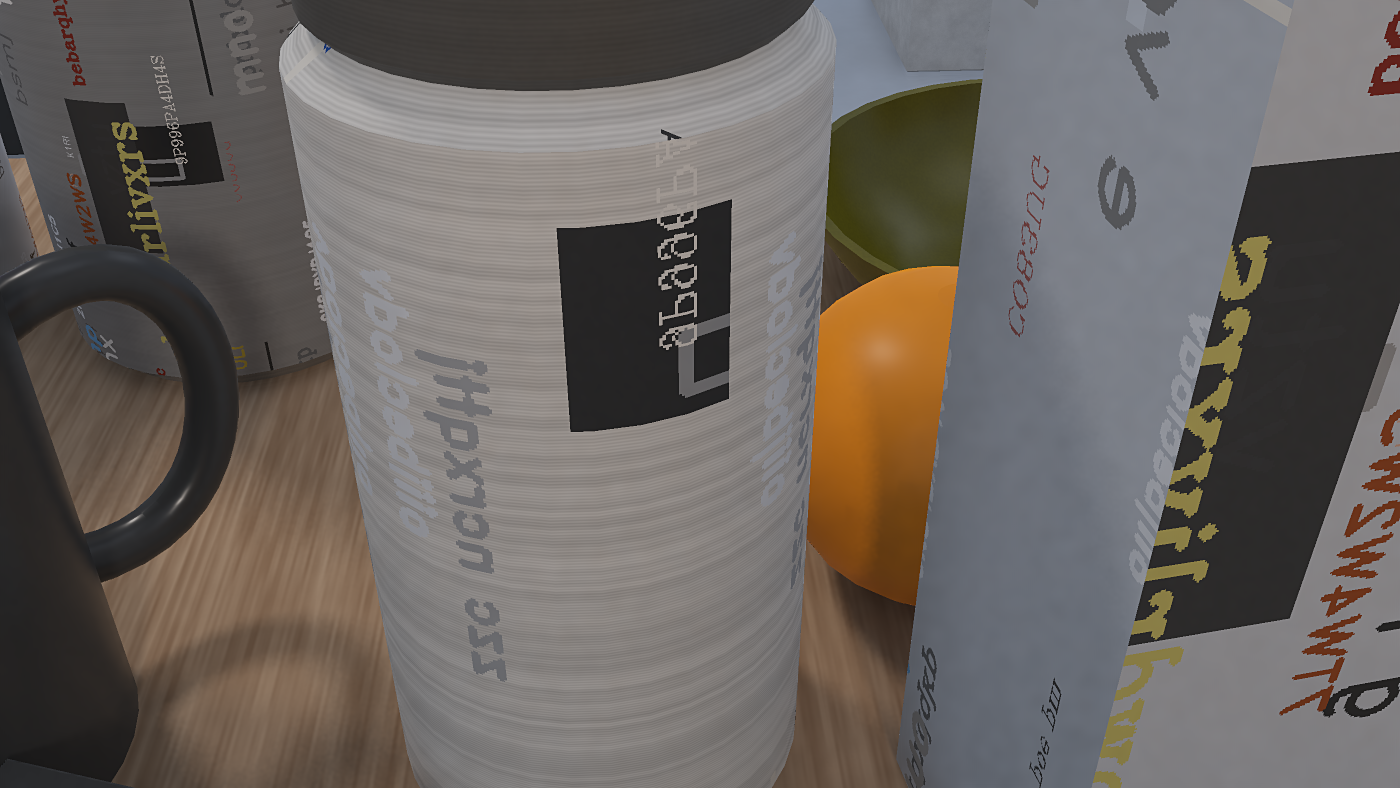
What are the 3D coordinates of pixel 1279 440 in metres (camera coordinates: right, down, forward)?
(0.059, 0.005, 0.136)

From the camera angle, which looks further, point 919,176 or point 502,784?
point 919,176

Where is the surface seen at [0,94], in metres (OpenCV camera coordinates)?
(-1.321, -0.565, 2.537)

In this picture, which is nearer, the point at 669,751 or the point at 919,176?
the point at 669,751

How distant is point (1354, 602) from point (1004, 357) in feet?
0.162

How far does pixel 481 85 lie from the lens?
145mm

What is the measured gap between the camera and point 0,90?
2.533 meters

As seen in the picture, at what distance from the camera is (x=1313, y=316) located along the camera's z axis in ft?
0.418

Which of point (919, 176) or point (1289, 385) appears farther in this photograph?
point (919, 176)

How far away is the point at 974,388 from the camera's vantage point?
0.603 ft

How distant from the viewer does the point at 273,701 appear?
0.255 meters

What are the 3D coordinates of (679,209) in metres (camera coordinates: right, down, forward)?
(-0.002, -0.021, 0.152)

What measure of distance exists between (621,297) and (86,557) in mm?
129

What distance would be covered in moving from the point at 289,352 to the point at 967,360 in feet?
0.672

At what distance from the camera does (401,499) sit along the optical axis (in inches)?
7.20

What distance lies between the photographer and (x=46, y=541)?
0.703 feet

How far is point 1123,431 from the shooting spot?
144 mm

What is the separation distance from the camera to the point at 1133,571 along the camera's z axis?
14.6 cm

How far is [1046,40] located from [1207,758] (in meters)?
0.089

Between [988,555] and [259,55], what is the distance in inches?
7.86

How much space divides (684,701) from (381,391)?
0.065 m

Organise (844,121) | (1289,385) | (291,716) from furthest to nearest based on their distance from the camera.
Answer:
(844,121), (291,716), (1289,385)

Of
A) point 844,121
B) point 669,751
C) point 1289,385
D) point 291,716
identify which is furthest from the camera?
point 844,121
